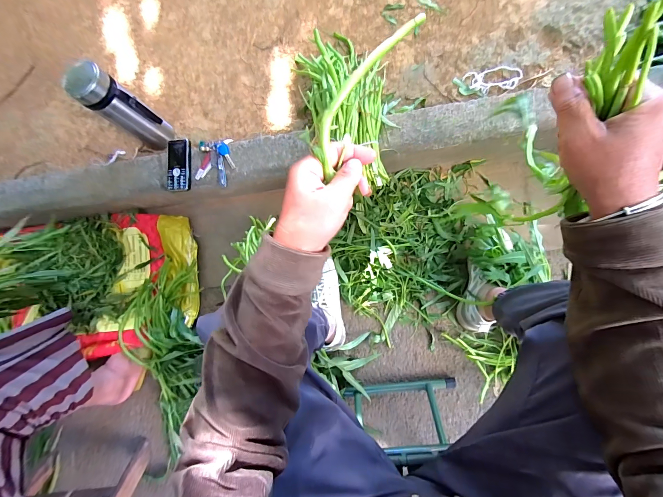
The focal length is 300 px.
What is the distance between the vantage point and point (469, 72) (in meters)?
0.716

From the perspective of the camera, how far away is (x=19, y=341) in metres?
0.557

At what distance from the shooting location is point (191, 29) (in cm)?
85.5

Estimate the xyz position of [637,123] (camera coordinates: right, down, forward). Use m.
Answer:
(0.214, -0.087, 0.209)

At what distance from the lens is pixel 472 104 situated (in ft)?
2.106

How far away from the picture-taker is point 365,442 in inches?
15.33

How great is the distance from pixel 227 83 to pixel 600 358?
0.937 metres

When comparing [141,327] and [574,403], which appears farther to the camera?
[141,327]

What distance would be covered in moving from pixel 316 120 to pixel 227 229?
1.280ft

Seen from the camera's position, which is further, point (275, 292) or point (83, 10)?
point (83, 10)

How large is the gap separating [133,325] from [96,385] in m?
0.162

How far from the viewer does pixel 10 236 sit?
666mm

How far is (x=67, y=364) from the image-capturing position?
0.631m

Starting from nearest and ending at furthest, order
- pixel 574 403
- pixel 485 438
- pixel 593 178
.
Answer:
1. pixel 593 178
2. pixel 574 403
3. pixel 485 438

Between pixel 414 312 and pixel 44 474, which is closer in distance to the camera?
pixel 414 312

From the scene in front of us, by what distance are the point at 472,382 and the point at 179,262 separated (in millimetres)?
826

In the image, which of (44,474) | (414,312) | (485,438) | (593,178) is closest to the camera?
(593,178)

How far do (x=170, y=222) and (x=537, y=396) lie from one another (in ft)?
2.845

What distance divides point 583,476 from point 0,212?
1304 millimetres

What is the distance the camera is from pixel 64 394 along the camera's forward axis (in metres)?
0.601

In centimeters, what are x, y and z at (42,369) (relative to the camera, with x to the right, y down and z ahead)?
(-56.4, 23.6, 58.2)

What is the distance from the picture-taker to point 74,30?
0.920 m

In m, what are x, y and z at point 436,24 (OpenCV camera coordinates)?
(0.261, -0.559, 0.744)
